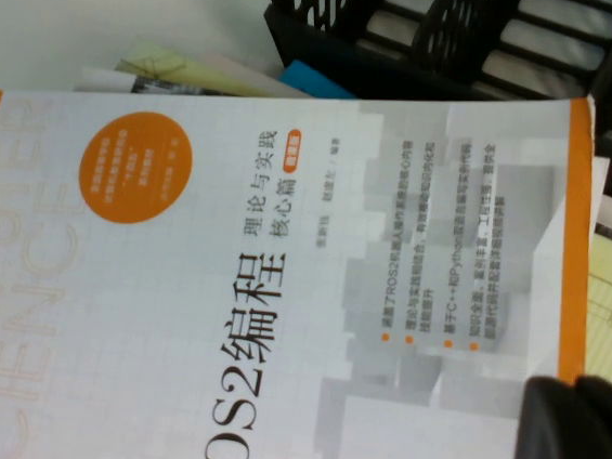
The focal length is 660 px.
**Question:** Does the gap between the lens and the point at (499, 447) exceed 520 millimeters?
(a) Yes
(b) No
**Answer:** b

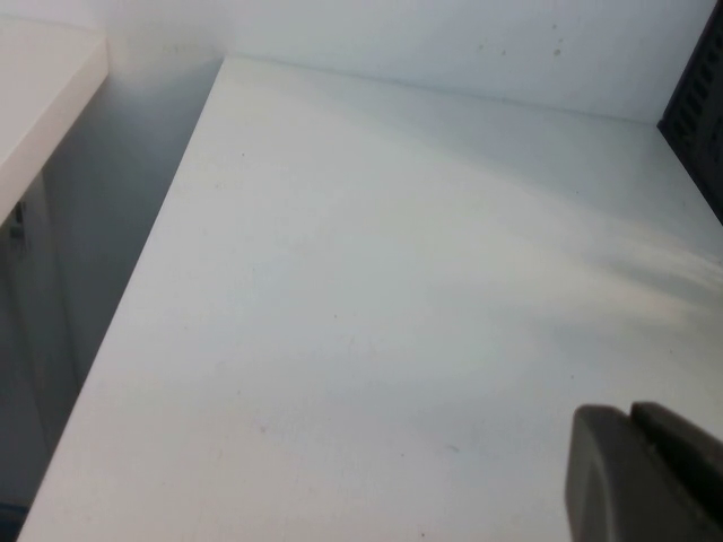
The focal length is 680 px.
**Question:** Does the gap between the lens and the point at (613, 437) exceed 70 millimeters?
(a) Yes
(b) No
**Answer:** a

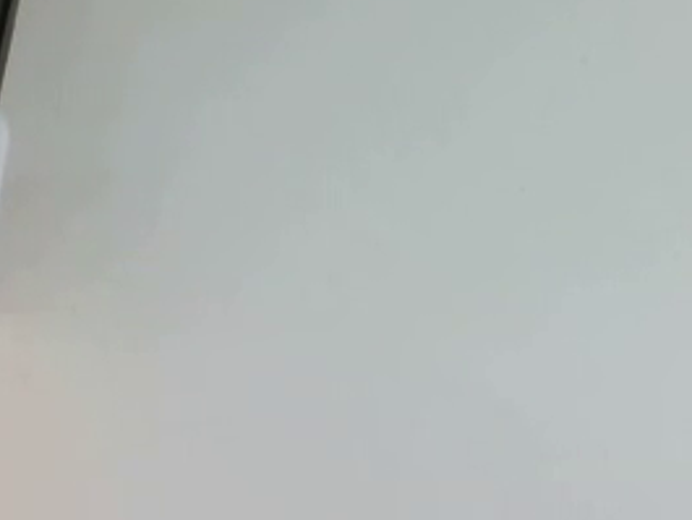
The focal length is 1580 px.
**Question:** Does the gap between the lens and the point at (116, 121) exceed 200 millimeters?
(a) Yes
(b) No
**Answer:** a

